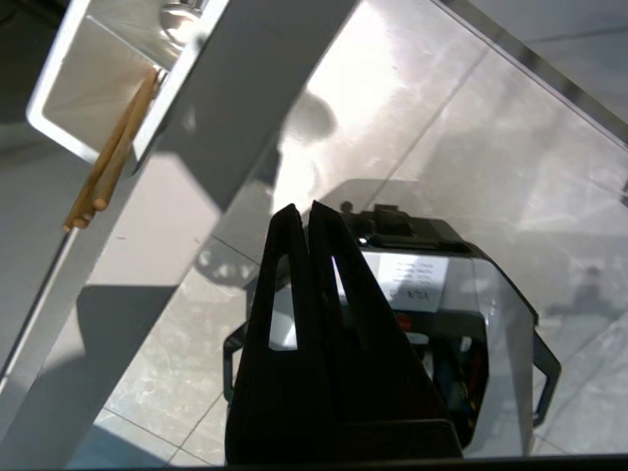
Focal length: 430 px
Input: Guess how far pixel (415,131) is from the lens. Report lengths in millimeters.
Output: 852
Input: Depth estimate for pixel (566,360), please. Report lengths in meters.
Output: 1.082
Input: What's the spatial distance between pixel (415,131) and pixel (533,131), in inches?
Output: 8.9
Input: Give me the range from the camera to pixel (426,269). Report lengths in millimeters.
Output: 688
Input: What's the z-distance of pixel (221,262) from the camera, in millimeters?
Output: 936
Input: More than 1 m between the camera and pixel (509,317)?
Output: No.
